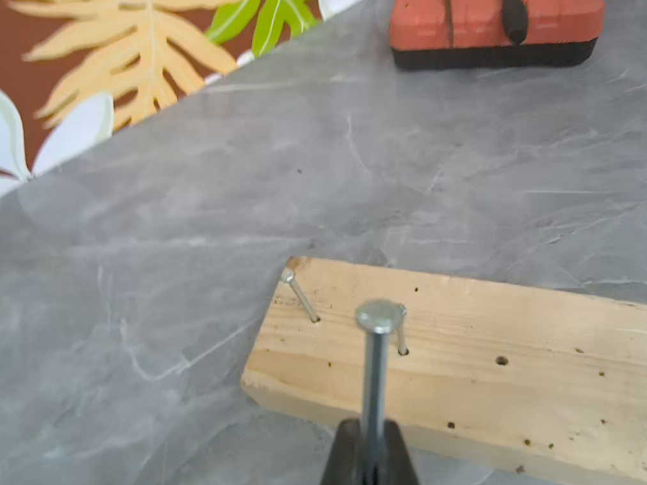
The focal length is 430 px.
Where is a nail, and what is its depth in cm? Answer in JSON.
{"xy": [289, 277], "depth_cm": 26.2}
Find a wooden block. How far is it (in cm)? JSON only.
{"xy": [528, 383], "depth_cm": 20.3}
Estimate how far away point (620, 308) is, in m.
0.218
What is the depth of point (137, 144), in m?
0.452
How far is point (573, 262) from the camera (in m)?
0.282
